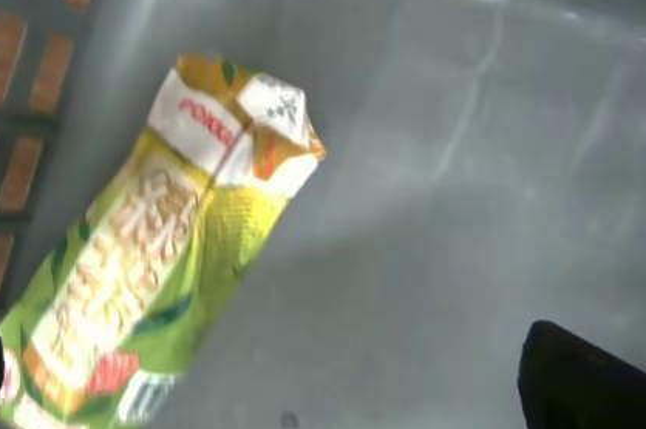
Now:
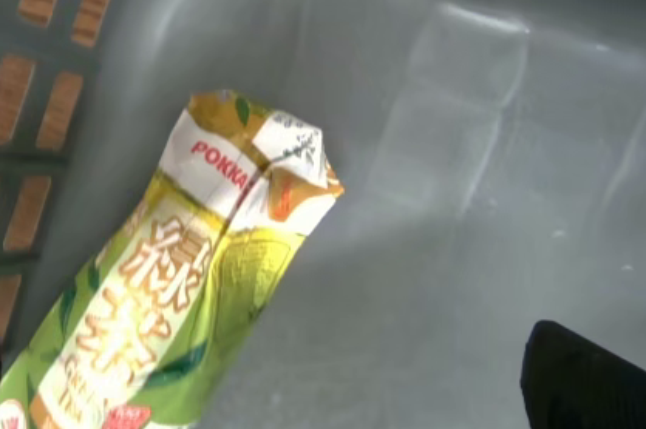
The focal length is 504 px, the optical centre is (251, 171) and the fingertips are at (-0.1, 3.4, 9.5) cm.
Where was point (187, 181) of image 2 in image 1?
[174, 136]
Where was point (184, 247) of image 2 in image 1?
[171, 200]
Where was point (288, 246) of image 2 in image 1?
[272, 205]
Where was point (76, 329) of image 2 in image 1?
[67, 279]
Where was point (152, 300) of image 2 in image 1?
[140, 249]
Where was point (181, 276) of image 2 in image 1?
[168, 228]
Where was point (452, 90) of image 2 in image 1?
[430, 57]
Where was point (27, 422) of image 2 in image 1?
[20, 368]
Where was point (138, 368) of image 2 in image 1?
[126, 314]
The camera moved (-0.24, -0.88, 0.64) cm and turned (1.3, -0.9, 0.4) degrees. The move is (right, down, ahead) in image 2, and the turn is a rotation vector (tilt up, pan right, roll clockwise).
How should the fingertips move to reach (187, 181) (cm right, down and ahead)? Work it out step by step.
Match in image 1: (174, 136)
Lens distortion: small
Without the rotation = (174, 136) rotated by (-1.3, 0.9, -0.4) degrees = (182, 148)
Parallax in y = 148 - 181 = -33 px
Pixels from centre = 148 - 171 = -23 px
Depth = (focal length × move down - pixels from centre × move ahead) / parallax = (504 × (-0.88) - (-23) × 0.64) / (-33) = (-443.52 - (-14.72)) / (-33) = -428.8 / (-33) = 13.0 cm
Right of the camera = (x - centre x) × depth / focal length = (187 - 251) × 13.0 / 504 = -1.7 cm
Down from the camera = (y - centre y) × depth / focal length = (181 - 171) × 13.0 / 504 = 0.3 cm
From the fingertips = (right, down, depth) - fingertips = (-1.7, 0.3, 13.0) - (-0.1, 3.4, 9.5) = (-1.6, -3.1, 3.5) cm
If I closed now, would that point be between the fingertips? no
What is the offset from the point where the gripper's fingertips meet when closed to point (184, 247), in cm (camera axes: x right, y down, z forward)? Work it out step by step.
Match in image 1: (171, 200)
Lens distortion: small
Without the rotation = (171, 200) rotated by (-1.3, 0.9, -0.4) degrees = (179, 212)
Parallax in y = 212 - 247 = -35 px
Pixels from centre = 212 - 171 = 41 px
Depth = (focal length × move down - pixels from centre × move ahead) / parallax = (504 × (-0.88) - 41 × 0.64) / (-35) = (-443.52 - 26.24) / (-35) = -469.76 / (-35) = 13.4 cm
Right of the camera = (x - centre x) × depth / focal length = (184 - 251) × 13.4 / 504 = -1.8 cm
Down from the camera = (y - centre y) × depth / focal length = (247 - 171) × 13.4 / 504 = 2.0 cm
From the fingertips = (right, down, depth) - fingertips = (-1.8, 2.0, 13.4) - (-0.1, 3.4, 9.5) = (-1.7, -1.4, 3.9) cm
If I closed now, would that point be between the fingertips? no
